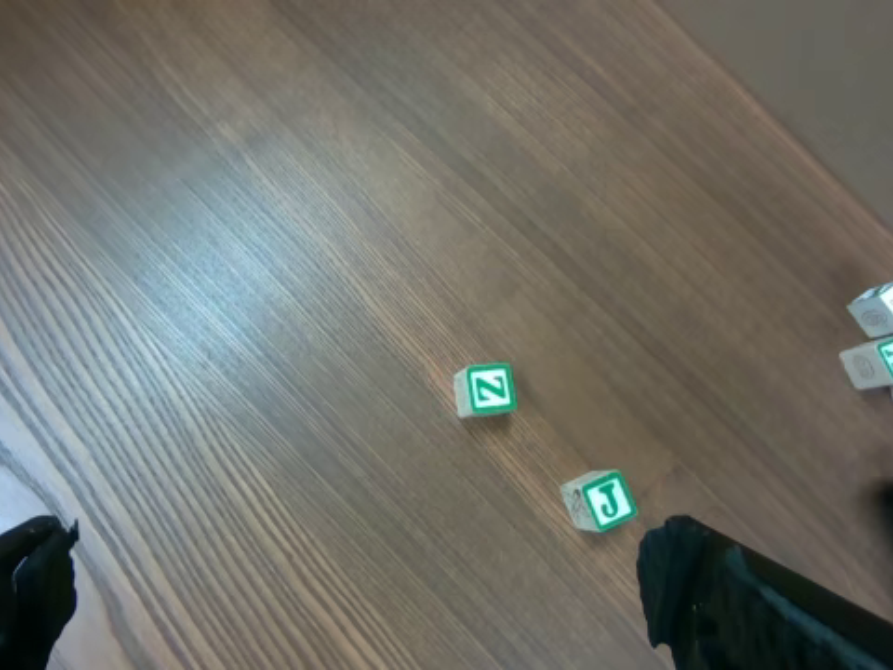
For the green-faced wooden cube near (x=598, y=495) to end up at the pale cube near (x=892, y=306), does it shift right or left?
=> right
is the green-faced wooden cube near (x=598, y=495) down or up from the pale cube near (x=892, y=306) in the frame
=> down
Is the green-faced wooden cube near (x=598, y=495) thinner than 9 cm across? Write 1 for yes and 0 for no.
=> 1
